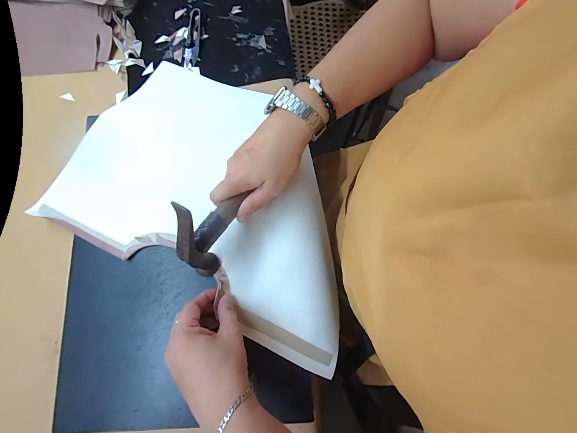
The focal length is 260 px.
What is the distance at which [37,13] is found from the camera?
1.348ft

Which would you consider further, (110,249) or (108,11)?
(108,11)

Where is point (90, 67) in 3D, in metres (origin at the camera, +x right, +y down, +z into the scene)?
(-0.321, -0.242, 0.422)

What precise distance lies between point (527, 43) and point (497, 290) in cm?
12.8

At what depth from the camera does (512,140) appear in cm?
11.4

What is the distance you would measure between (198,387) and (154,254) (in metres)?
0.177

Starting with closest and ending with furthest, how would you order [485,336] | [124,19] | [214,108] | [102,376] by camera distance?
[485,336] → [102,376] → [214,108] → [124,19]

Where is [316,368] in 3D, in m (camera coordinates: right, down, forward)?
(0.032, 0.177, 0.301)

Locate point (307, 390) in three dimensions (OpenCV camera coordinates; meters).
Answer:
(0.023, 0.213, 0.318)

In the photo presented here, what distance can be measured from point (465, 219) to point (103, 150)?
432mm

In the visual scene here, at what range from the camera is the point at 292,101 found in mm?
268

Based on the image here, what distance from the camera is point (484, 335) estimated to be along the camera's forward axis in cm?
14.5

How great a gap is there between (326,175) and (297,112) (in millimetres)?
228

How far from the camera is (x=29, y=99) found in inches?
16.19

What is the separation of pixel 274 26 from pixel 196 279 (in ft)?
1.358

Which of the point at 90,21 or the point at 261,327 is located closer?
the point at 261,327

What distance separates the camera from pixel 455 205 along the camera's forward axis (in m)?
0.148

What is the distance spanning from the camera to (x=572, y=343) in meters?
0.116

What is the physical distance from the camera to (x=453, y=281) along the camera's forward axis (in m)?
0.160

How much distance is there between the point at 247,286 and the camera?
326 millimetres

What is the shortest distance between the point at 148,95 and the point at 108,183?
14.5 centimetres

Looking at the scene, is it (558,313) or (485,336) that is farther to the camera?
(485,336)

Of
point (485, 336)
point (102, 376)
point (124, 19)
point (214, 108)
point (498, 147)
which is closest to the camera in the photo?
point (498, 147)
